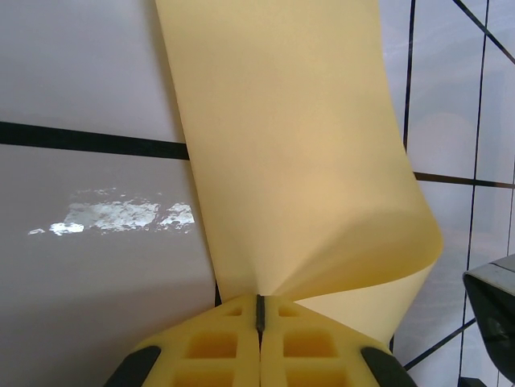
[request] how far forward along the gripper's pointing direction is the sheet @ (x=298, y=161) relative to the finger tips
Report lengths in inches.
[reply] Around 1.1 in
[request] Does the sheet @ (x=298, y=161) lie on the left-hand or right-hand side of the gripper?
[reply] Right
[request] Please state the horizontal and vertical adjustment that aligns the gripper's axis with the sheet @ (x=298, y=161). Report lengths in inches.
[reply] Right: 0.5 in, up: 1.4 in
